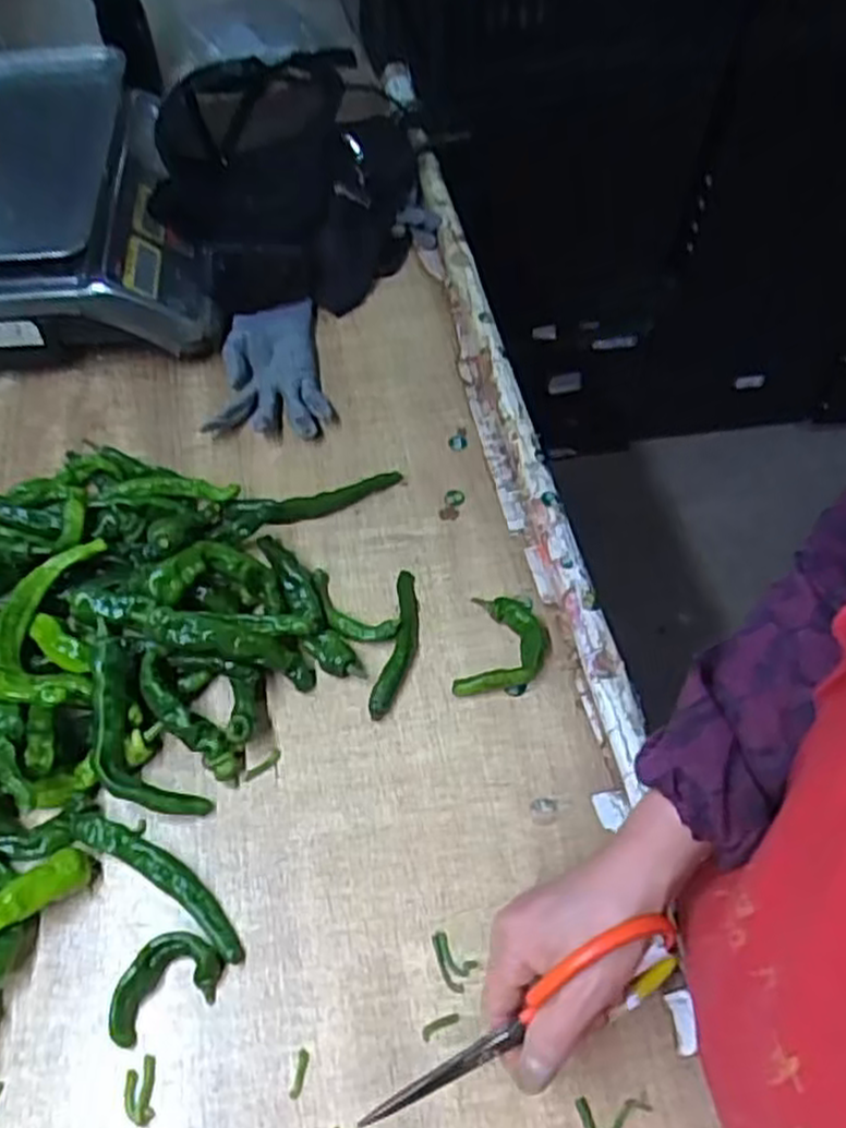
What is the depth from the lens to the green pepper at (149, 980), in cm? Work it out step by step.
Edges: (108, 1025), (223, 959)
Actual size parallel to the image plane ≈ 7.8 cm
Size in pixels = √((223 - 108)² + (1025 - 959)²) = 133 px
Focal length ≈ 860 px
Depth = focal length · actual size / size in pixels = 860 · 7.8 / 133 = 50.4 cm
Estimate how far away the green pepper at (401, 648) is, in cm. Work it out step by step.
Edges: (413, 576), (380, 721)
Actual size parallel to the image plane ≈ 10.9 cm
Size in pixels = √((413 - 380)² + (721 - 576)²) = 149 px
Depth = focal length · actual size / size in pixels = 860 · 10.9 / 149 = 62.9 cm
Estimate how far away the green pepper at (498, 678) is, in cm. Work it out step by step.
Edges: (508, 596), (509, 694)
Actual size parallel to the image plane ≈ 7.2 cm
Size in pixels = √((509 - 508)² + (694 - 596)²) = 98 px
Depth = focal length · actual size / size in pixels = 860 · 7.2 / 98 = 63.2 cm
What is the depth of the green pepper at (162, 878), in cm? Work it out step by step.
Edges: (70, 814), (245, 956)
Actual size parallel to the image plane ≈ 14.0 cm
Size in pixels = √((245 - 70)² + (956 - 814)²) = 225 px
Depth = focal length · actual size / size in pixels = 860 · 14.0 / 225 = 53.5 cm
